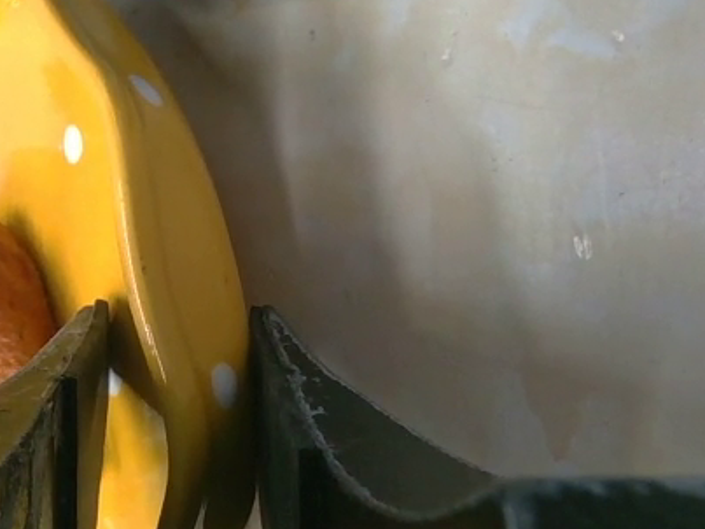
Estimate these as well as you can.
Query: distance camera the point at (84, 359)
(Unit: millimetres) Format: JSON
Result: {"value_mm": 108}
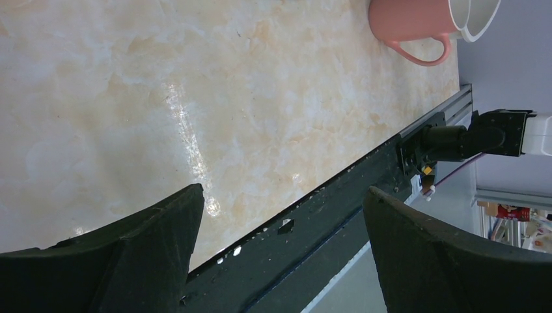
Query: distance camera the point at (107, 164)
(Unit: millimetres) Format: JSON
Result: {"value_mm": 189}
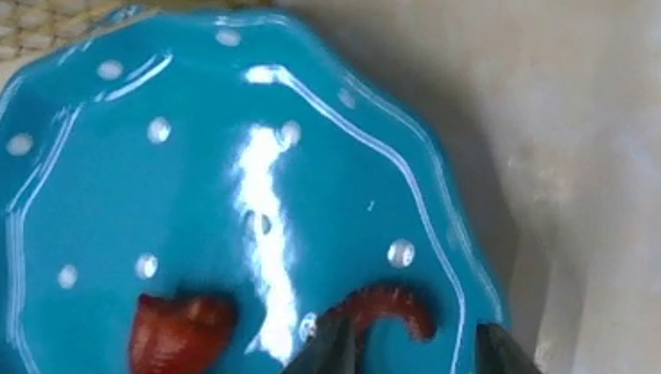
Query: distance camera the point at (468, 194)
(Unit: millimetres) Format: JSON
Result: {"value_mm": 220}
